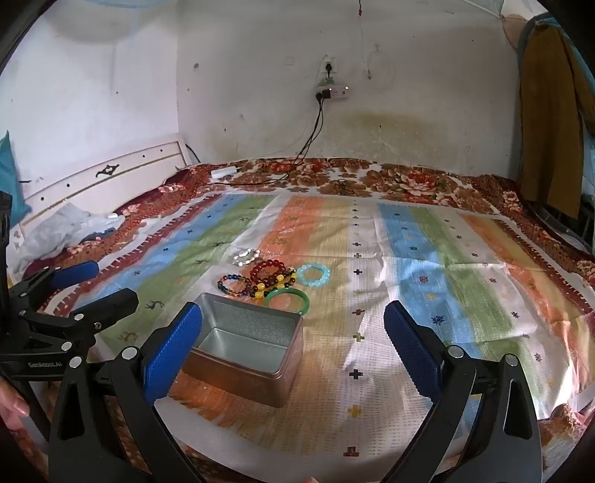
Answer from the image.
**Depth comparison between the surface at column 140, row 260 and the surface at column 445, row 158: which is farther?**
surface at column 445, row 158

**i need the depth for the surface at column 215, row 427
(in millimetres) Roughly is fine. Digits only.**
154

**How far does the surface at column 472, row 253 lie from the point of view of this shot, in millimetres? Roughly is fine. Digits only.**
469

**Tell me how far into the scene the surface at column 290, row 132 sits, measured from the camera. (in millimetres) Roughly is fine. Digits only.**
1120

